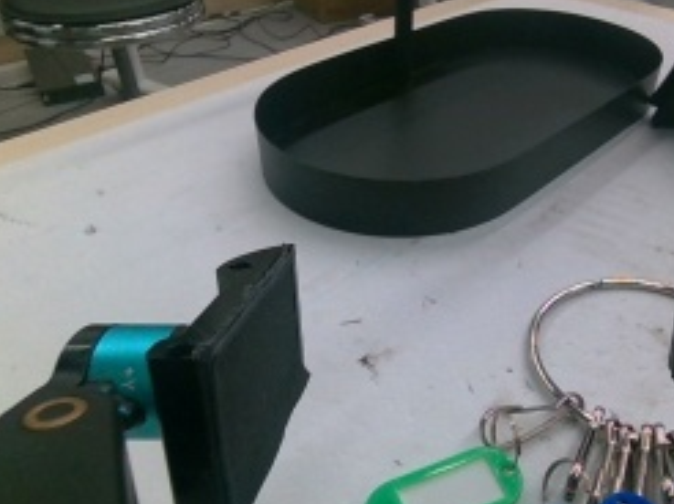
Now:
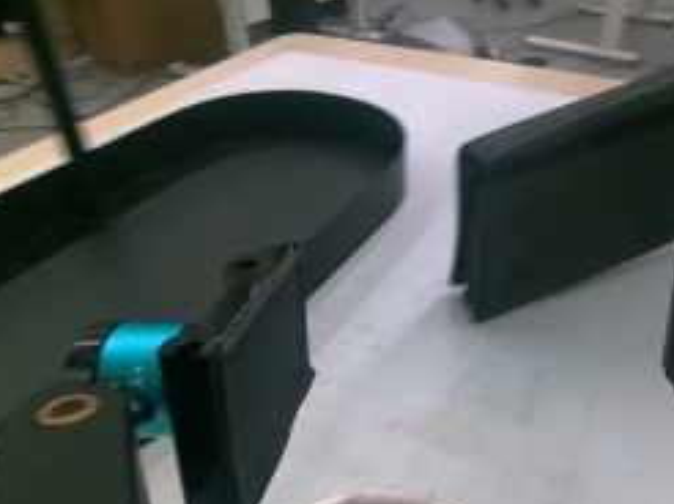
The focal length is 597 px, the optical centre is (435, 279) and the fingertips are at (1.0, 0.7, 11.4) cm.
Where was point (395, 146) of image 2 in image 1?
[643, 68]
